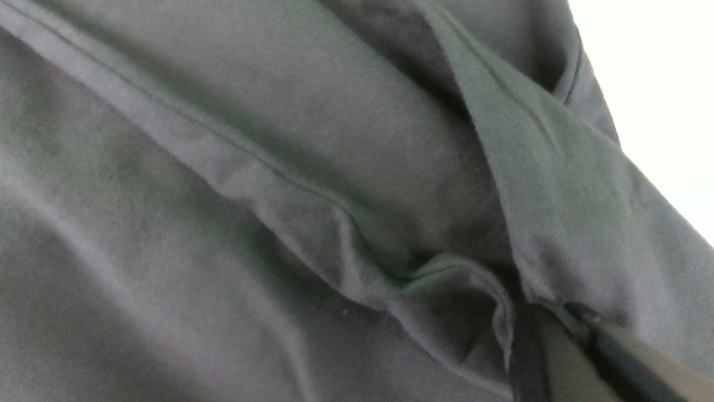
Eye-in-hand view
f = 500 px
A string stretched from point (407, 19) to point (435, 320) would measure 0.081 metres.
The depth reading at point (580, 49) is 0.136 metres.
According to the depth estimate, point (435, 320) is 0.131 metres from the camera.
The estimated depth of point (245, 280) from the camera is 0.138 metres.
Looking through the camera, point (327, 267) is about 0.135 metres away.
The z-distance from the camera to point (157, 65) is 0.137 metres.
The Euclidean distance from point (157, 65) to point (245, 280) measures 0.063 metres.
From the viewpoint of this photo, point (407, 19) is 0.137 metres away.
